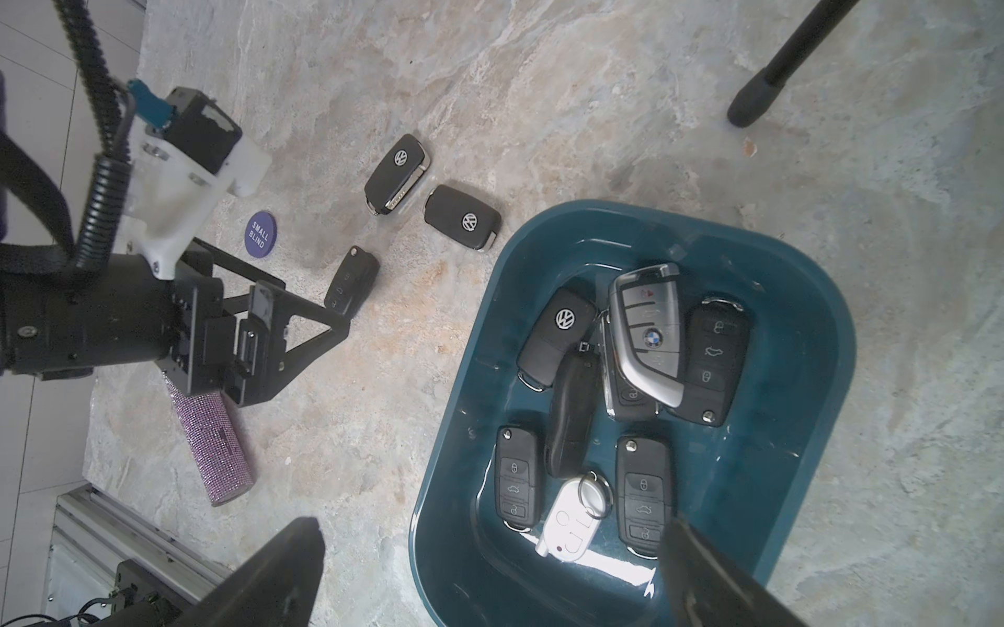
Which direction, right or left, would a camera pan that heads away from the glossy teal storage box seen at [744, 466]? left
If a loop walks image rows from top to bottom, which of the silver car key seen at [646, 329] or the smooth black car key seen at [517, 442] does it hit first? the silver car key
Does hugging the left side of the frame give less or more clearance from the glossy teal storage box seen at [744, 466] than hugging the right side? more
